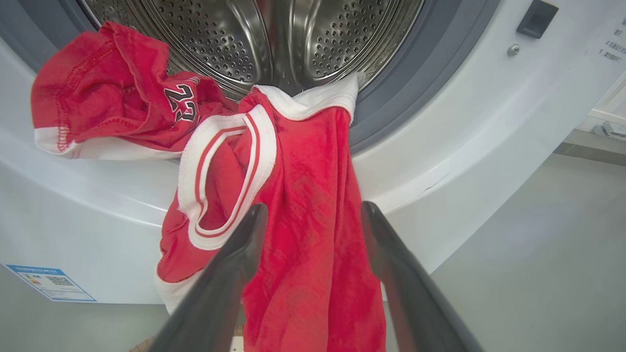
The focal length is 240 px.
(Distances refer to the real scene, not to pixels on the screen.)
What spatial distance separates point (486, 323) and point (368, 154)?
49.9cm

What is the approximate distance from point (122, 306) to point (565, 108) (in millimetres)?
628

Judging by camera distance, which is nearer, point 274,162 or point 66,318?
point 274,162

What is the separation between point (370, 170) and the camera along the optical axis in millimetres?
237

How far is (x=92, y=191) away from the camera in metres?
0.220

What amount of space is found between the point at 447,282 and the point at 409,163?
0.433 meters

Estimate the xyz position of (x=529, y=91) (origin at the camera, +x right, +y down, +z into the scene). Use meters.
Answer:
(0.169, -0.063, 0.178)

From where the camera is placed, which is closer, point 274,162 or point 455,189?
point 274,162

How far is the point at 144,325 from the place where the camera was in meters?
0.381

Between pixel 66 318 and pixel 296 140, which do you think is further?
pixel 66 318

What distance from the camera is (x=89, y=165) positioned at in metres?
0.203

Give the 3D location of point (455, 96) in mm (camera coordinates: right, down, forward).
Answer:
(114, -60, 188)

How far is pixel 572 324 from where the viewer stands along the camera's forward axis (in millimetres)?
486

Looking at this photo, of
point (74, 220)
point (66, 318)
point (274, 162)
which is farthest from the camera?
point (66, 318)

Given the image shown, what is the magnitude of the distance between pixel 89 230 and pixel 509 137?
409mm

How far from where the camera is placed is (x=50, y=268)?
29.2cm

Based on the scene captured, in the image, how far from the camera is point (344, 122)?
0.621 feet

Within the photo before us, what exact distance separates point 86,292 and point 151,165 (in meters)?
0.306

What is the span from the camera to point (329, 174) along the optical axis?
0.605ft

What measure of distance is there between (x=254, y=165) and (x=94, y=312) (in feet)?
1.445

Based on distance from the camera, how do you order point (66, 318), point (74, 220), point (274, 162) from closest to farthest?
point (274, 162)
point (74, 220)
point (66, 318)

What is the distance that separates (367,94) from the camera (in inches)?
8.32

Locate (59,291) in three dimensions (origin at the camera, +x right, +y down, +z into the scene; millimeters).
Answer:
(-377, 178, 343)
